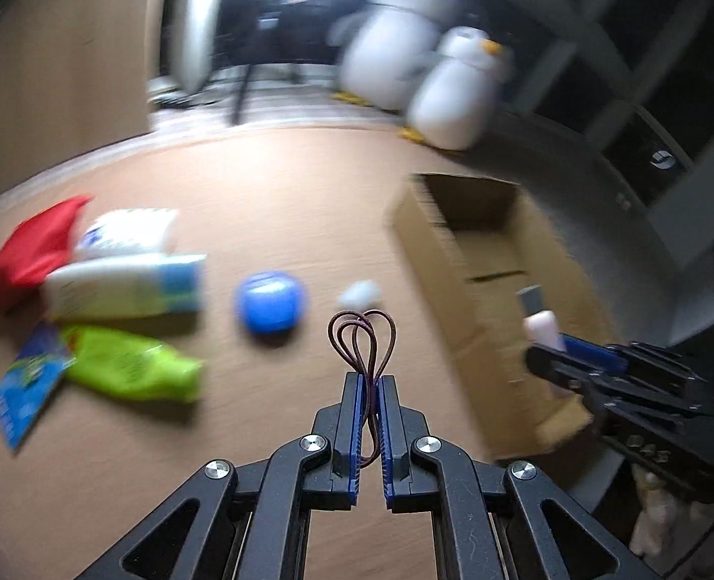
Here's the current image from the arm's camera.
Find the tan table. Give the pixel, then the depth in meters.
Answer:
[287, 199], 0.314 m
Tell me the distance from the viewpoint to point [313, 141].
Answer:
0.380 m
